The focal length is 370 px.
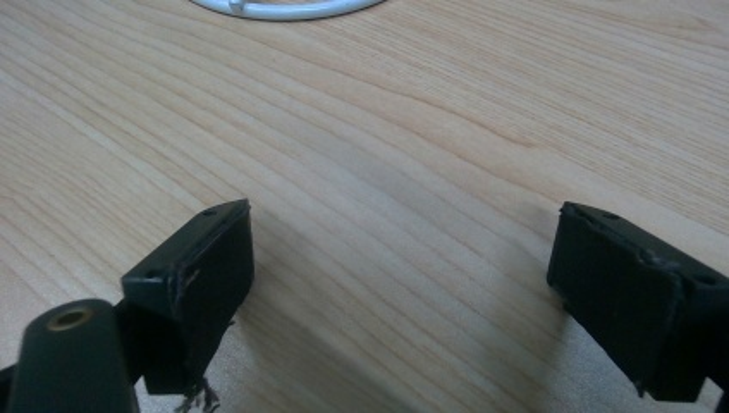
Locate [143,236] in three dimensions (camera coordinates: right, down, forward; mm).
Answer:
(-67, 9, 113)

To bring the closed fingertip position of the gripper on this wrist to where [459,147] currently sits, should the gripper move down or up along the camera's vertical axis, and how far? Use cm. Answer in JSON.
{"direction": "up", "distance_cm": 2.9}

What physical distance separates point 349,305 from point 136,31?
5.60 inches

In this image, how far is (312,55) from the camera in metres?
0.144

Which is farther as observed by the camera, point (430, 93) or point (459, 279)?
point (430, 93)

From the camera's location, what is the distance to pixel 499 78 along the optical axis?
0.139 meters

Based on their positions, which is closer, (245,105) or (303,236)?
(303,236)

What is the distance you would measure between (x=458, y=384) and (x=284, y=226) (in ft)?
0.212

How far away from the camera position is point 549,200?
0.117 meters

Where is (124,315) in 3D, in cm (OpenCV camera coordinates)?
(-3.9, 1.7, 6.0)

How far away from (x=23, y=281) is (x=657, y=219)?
19.1 cm

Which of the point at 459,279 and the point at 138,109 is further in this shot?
the point at 138,109

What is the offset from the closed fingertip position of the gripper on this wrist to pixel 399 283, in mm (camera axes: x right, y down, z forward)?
(1, 13, -7)

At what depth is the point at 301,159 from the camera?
0.124m

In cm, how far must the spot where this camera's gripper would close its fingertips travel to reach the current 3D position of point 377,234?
0.5

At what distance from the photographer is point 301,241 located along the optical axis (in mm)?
111

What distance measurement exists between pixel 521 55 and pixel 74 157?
167 millimetres

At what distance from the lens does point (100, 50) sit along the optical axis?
14.7 centimetres

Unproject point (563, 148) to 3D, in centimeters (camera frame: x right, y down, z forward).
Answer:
(6.7, -2.0, 12.5)

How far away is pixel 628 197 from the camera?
0.384 feet

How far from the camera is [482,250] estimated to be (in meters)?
0.110

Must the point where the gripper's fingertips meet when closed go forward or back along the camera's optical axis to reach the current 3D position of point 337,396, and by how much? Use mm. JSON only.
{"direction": "back", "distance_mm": 19}

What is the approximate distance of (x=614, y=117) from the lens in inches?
5.15

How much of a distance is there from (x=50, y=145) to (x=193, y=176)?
5.4 cm

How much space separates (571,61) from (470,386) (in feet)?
0.410
